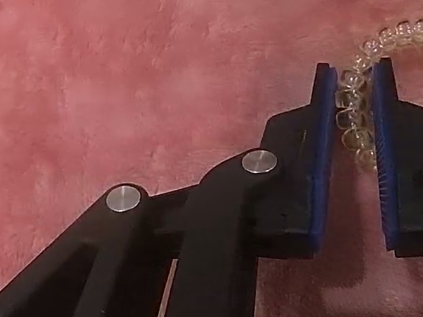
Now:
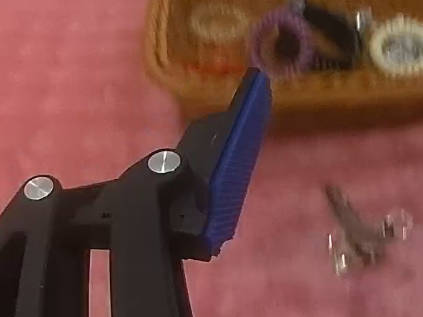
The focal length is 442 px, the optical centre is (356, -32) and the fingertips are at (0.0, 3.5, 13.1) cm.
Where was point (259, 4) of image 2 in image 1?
out of view
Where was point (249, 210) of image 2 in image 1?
[367, 35]
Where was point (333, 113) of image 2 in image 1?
out of view
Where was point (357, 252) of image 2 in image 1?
out of view
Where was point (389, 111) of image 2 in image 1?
out of view
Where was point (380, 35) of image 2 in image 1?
out of view
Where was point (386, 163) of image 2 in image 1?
out of view
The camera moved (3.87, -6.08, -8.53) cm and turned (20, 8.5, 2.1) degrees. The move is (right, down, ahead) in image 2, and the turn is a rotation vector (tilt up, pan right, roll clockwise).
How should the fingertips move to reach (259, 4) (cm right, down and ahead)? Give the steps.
In image 1: out of view, so can't triangulate
Estimated depth ≈ 38.3 cm
Right of the camera ≈ -8.6 cm
Down from the camera ≈ 3.2 cm
From the fingertips = (right, down, depth) - fingertips = (-8.6, 3.2, 38.3) - (0.0, 3.5, 13.1) = (-8.6, -0.3, 25.2) cm
Between the fingers? no
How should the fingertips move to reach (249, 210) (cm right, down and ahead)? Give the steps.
In image 1: (367, 35)
Lens distortion: too large to triangulate
Estimated depth ≈ 21.0 cm
Right of the camera ≈ -5.8 cm
Down from the camera ≈ 13.3 cm
From the fingertips = (right, down, depth) - fingertips = (-5.8, 13.3, 21.0) - (0.0, 3.5, 13.1) = (-5.8, 9.8, 7.9) cm
Between the fingers? no
